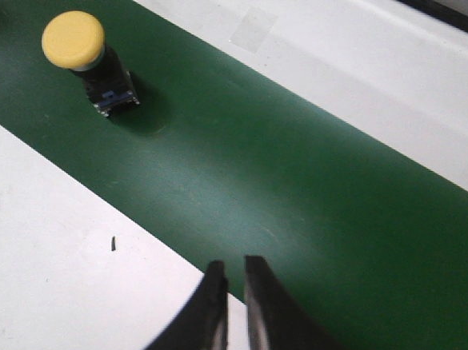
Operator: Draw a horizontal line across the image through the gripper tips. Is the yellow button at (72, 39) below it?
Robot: No.
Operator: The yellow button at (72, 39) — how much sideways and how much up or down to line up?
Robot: 9.6 cm left, 6.8 cm up.
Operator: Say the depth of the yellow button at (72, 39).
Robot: About 22.7 cm.
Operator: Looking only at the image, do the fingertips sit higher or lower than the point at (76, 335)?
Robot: Higher.
